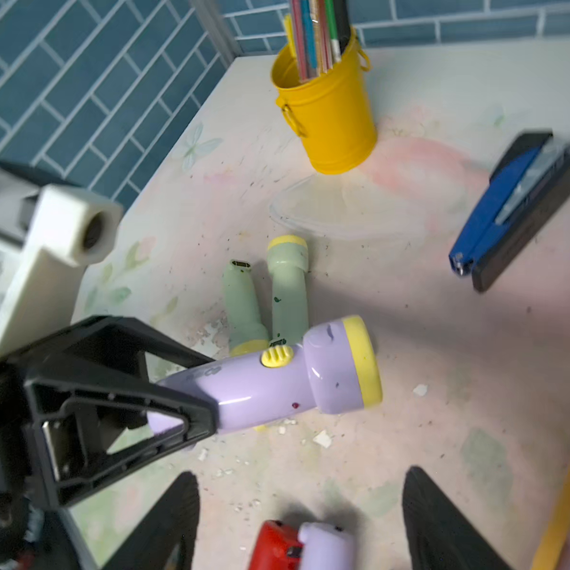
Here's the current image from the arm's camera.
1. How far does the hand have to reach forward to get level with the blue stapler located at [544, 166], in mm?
228 millimetres from the fingertips.
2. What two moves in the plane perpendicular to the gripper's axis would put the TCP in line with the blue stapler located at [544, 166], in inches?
You'd move 8.3 inches to the right and 2.3 inches up.
